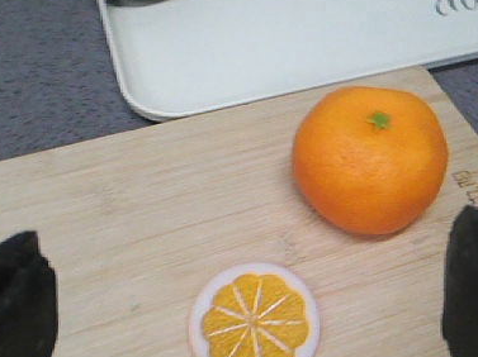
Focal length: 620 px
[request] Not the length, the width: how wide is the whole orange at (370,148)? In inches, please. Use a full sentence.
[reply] The whole orange at (370,148) has a width of 2.8 inches.
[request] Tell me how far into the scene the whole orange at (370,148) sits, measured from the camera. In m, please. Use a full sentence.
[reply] From where the picture was taken, the whole orange at (370,148) is about 0.276 meters away.
